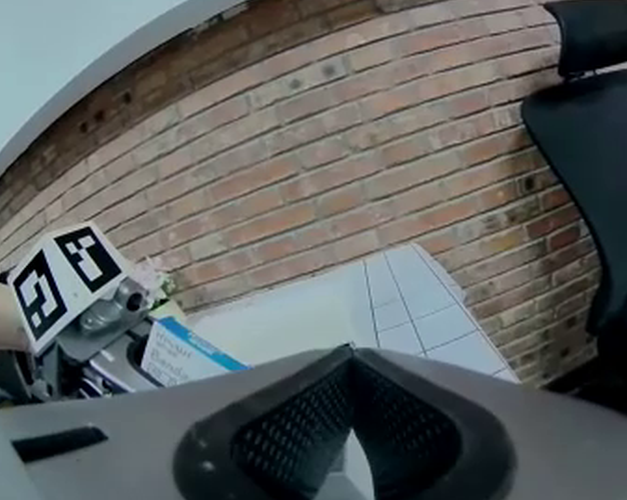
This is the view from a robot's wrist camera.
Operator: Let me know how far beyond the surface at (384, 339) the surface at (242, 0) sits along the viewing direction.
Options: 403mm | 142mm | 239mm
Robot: 142mm
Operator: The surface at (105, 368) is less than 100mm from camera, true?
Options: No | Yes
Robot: No
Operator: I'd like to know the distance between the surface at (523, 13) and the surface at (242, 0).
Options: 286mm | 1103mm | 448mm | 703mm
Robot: 703mm
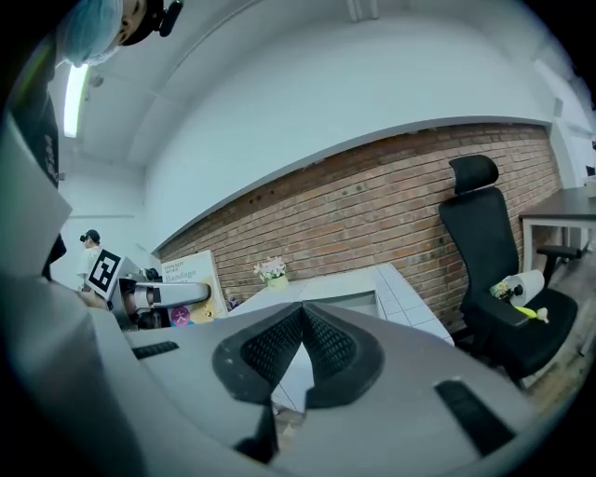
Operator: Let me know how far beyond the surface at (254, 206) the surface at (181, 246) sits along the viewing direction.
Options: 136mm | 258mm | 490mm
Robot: 490mm
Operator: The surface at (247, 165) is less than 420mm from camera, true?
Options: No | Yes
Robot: No
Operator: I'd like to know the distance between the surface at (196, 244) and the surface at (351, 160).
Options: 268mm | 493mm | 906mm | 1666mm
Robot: 1666mm
